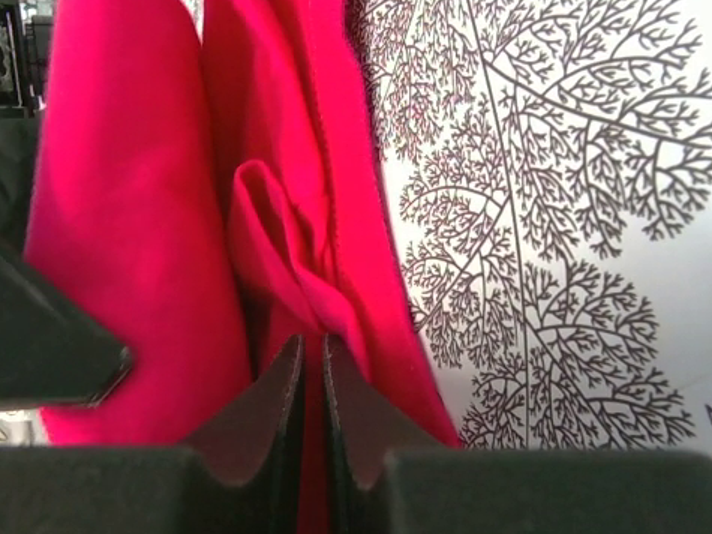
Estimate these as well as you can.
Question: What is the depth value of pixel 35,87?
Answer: I'd estimate 41 cm.

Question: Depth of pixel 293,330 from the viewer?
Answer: Somewhere near 15 cm.

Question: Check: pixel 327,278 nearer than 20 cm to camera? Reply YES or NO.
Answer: YES

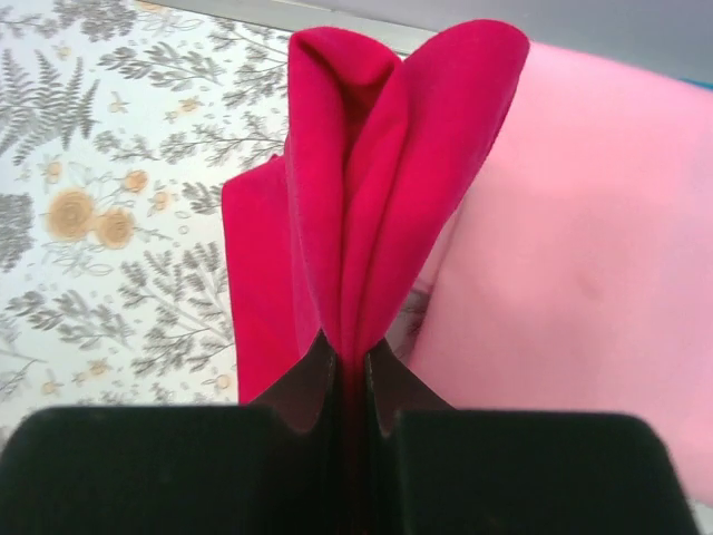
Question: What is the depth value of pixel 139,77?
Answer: I'd estimate 34 cm.

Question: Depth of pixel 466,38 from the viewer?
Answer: Somewhere near 12 cm.

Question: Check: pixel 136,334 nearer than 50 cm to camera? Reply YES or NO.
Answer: YES

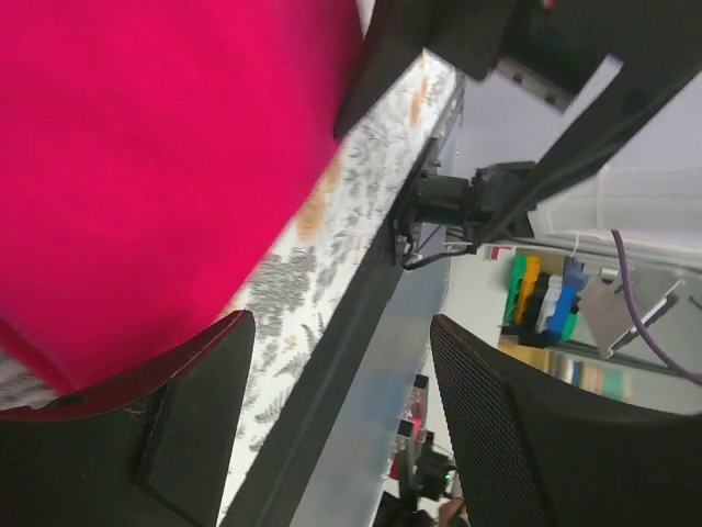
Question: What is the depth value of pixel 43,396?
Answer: I'd estimate 14 cm.

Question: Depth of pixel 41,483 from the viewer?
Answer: Somewhere near 5 cm.

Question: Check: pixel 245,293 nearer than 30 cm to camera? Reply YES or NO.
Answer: YES

